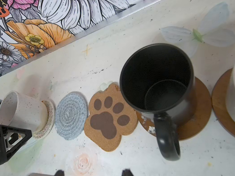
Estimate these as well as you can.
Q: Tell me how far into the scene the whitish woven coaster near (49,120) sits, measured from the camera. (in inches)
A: The camera is 14.8 inches from the whitish woven coaster near (49,120).
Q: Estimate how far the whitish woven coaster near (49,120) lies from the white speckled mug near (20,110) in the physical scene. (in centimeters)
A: About 8.5 centimeters.
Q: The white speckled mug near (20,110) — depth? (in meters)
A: The white speckled mug near (20,110) sits about 0.306 meters away.
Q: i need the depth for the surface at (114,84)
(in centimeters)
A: Maybe 32.5 centimeters.
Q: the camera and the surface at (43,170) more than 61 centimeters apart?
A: No
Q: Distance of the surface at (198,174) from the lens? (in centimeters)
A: 22.4 centimeters from the camera.
